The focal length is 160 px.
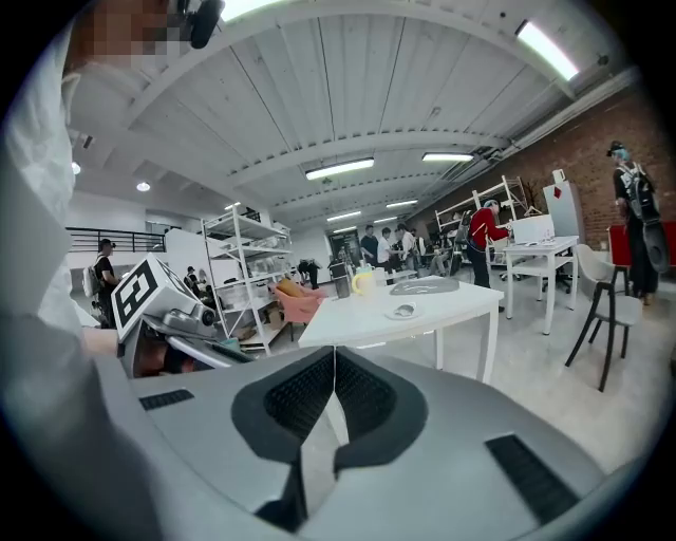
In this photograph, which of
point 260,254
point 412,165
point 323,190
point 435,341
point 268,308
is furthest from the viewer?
point 323,190

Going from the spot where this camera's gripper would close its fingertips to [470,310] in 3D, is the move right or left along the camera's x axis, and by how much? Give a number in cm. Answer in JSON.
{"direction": "right", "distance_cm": 50.2}

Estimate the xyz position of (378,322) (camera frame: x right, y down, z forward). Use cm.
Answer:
(15.2, 20.4, 56.1)

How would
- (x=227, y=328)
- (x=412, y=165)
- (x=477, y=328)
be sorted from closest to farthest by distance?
1. (x=477, y=328)
2. (x=227, y=328)
3. (x=412, y=165)

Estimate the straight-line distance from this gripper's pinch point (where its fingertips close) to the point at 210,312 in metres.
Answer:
0.157

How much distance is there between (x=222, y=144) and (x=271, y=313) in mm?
2622

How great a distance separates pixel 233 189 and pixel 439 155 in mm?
3991

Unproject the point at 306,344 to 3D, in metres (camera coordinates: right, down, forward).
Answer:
(-0.109, 0.276, 0.529)

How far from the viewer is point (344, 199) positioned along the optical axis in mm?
4803

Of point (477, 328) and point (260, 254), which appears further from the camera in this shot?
point (260, 254)

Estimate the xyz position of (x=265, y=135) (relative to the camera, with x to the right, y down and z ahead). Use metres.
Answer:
(-1.035, -1.903, 1.799)

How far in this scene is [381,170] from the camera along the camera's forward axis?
138.87 inches

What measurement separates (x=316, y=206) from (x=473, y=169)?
15.517ft

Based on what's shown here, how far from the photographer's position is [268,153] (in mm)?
2195

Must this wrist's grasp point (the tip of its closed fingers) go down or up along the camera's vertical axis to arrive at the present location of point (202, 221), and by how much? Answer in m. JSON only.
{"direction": "up", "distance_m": 0.713}

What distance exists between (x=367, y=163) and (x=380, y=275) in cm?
211.2

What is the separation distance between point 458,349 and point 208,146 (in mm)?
3890

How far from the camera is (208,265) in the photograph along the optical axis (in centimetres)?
187.2

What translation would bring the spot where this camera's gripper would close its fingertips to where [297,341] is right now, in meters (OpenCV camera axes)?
(-0.585, 1.047, 2.089)

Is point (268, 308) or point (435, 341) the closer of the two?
point (435, 341)

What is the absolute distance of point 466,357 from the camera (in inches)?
40.90

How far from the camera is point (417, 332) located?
511mm

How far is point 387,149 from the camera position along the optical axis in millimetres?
2643

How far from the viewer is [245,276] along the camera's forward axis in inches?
71.92

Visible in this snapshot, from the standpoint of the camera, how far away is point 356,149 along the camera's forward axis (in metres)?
2.264

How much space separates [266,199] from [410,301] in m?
4.283

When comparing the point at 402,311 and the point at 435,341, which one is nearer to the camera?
the point at 402,311
